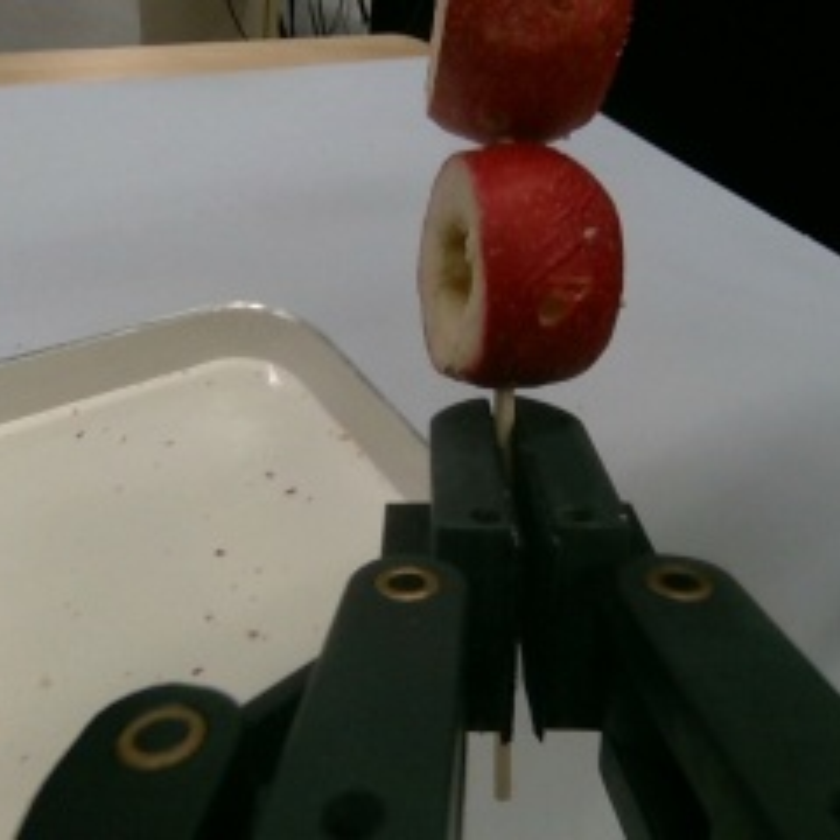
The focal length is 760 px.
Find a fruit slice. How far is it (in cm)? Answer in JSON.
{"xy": [519, 236], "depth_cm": 8.1}
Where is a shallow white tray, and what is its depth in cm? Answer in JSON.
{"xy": [82, 516], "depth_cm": 20.4}
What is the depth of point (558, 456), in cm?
9.0
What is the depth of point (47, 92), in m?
0.382
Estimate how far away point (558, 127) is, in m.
0.094
